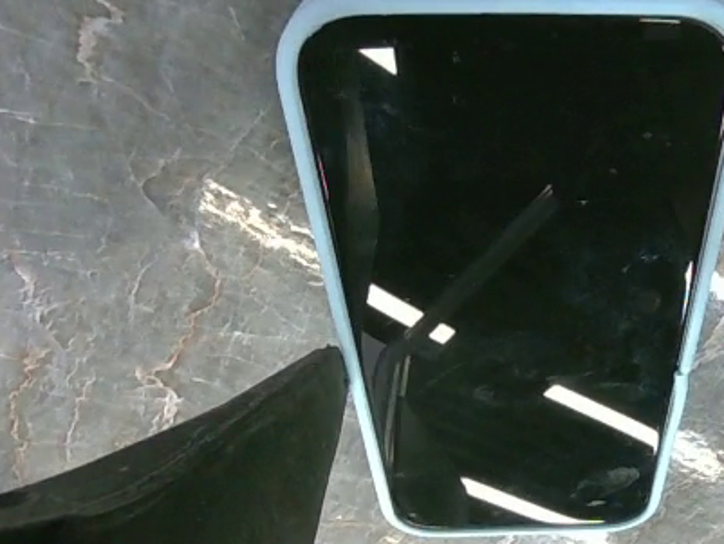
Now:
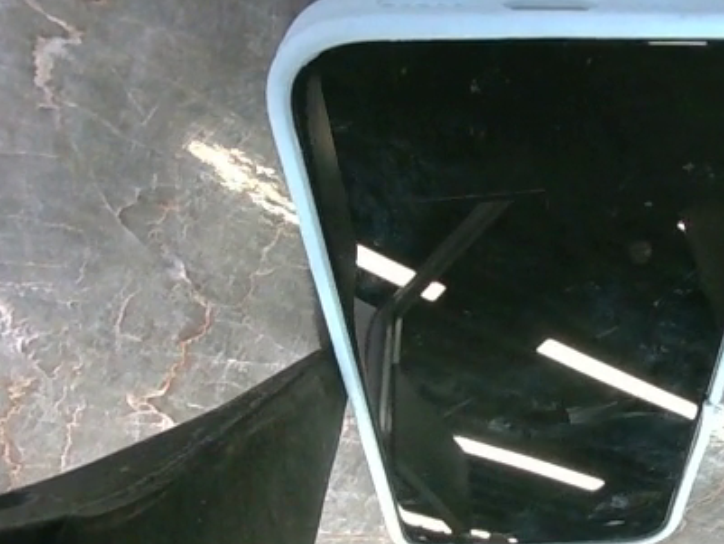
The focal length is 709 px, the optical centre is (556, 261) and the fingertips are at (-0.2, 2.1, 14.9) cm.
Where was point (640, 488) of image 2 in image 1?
[619, 466]
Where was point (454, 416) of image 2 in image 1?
[440, 384]
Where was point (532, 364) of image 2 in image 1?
[514, 330]
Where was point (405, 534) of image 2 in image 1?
[395, 510]
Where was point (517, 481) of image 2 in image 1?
[502, 456]
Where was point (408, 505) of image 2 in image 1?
[399, 478]
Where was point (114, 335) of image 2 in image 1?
[128, 305]
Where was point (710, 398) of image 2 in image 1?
[681, 369]
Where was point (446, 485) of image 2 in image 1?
[435, 459]
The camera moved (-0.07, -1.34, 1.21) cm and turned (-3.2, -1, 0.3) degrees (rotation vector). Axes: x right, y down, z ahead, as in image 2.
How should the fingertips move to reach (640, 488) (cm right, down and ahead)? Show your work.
Same point in image 1: (619, 466)
Lens distortion: small
Corrected for the turn = (619, 466) rotated by (3.2, 1, -0.3) degrees = (631, 424)
Parallax in y = 424 - 488 = -64 px
Pixels from centre = 424 - 261 = 163 px
Depth = (focal length · move down - pixels from centre · move ahead) / parallax = (709 · (-1.34) - 163 · 1.21) / (-64) = (-950.06 - 197.23) / (-64) = -1147.29 / (-64) = 17.9 cm
Right of the camera = (x - centre x) · depth / focal length = (640 - 556) · 17.9 / 709 = 2.1 cm
Down from the camera = (y - centre y) · depth / focal length = (488 - 261) · 17.9 / 709 = 5.7 cm
From the fingertips = (right, down, depth) - fingertips = (2.1, 5.7, 17.9) - (-0.2, 2.1, 14.9) = (2.3, 3.6, 3.0) cm
If I closed now, would that point be between the fingertips? no
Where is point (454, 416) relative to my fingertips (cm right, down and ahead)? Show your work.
Same point in image 1: (440, 384)
Lens distortion: small
Corrected for the turn = (440, 384) rotated by (3.2, 1, -0.3) degrees = (454, 344)
Parallax in y = 344 - 416 = -72 px
Pixels from centre = 344 - 261 = 83 px
Depth = (focal length · move down - pixels from centre · move ahead) / parallax = (709 · (-1.34) - 83 · 1.21) / (-72) = (-950.06 - 100.43) / (-72) = -1050.49 / (-72) = 14.6 cm
Right of the camera = (x - centre x) · depth / focal length = (454 - 556) · 14.6 / 709 = -2.1 cm
Down from the camera = (y - centre y) · depth / focal length = (416 - 261) · 14.6 / 709 = 3.2 cm
From the fingertips = (right, down, depth) - fingertips = (-2.1, 3.2, 14.6) - (-0.2, 2.1, 14.9) = (-1.9, 1.1, -0.3) cm
If I closed now, would that point be between the fingertips? yes
